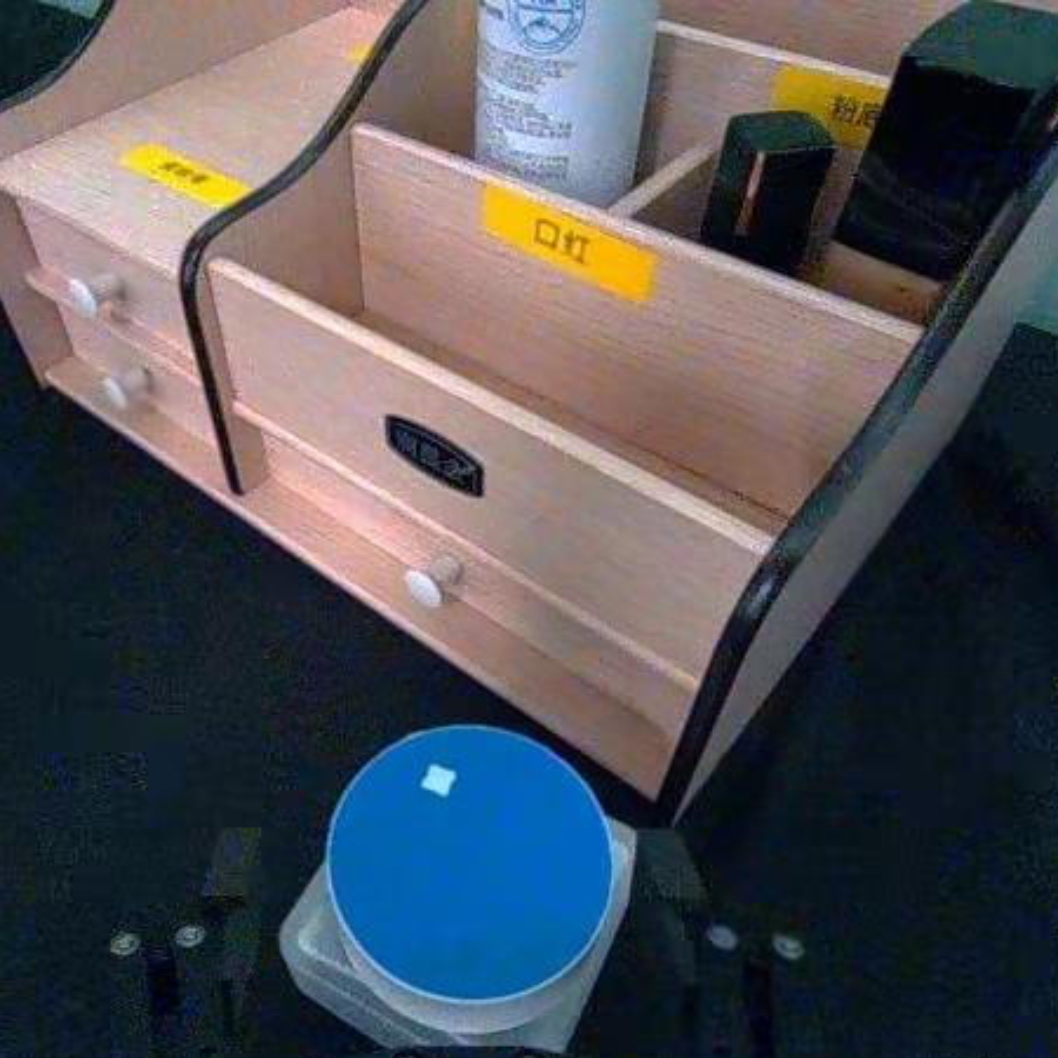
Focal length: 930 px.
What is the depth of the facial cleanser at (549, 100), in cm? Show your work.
Real span ≈ 4.3 cm
Opposite edges: (475, 97), (644, 104)
Span in pixels = √((644 − 475)² + (104 − 97)²) = 169 px
Distance from the camera = focal length × real span / span in pixels = 930 × 4.3 / 169 = 23.7 cm
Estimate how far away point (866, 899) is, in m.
0.215
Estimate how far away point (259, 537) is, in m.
0.300
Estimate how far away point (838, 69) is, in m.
0.221
